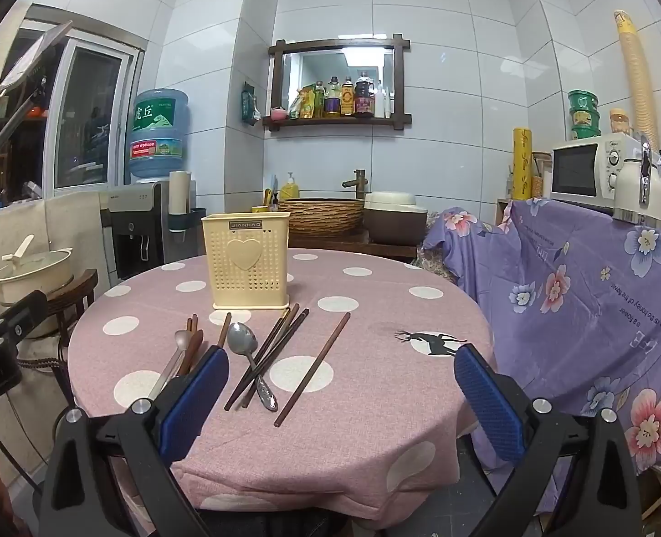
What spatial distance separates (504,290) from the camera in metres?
0.883

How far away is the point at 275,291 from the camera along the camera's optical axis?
453 millimetres

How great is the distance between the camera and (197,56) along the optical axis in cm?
95.2

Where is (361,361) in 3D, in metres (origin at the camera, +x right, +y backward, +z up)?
(0.037, -0.322, -0.111)

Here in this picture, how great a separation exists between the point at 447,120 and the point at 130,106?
1607 mm

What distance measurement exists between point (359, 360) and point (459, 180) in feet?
4.236

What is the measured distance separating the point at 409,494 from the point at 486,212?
1.426 metres

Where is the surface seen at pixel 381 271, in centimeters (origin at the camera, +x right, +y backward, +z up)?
(12.4, -68.0, -0.7)

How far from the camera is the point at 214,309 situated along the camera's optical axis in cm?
44.9

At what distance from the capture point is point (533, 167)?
1005 millimetres

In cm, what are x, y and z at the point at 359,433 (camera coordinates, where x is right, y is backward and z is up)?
(2.4, -21.2, -14.3)

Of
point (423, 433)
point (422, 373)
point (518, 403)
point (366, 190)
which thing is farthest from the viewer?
point (366, 190)

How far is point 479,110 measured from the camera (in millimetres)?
1157

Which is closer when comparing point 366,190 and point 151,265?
point 151,265

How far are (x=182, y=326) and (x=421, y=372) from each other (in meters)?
0.345

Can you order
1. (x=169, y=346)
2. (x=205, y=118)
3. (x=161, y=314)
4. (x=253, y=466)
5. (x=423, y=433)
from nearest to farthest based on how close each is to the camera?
(x=253, y=466) < (x=423, y=433) < (x=169, y=346) < (x=161, y=314) < (x=205, y=118)

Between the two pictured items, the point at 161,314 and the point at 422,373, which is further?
the point at 161,314

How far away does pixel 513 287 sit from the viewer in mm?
897

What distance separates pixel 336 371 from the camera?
0.990 ft

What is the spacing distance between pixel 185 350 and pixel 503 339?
2.987 feet

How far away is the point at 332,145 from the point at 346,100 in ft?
0.847

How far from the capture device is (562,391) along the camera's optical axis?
0.477 meters
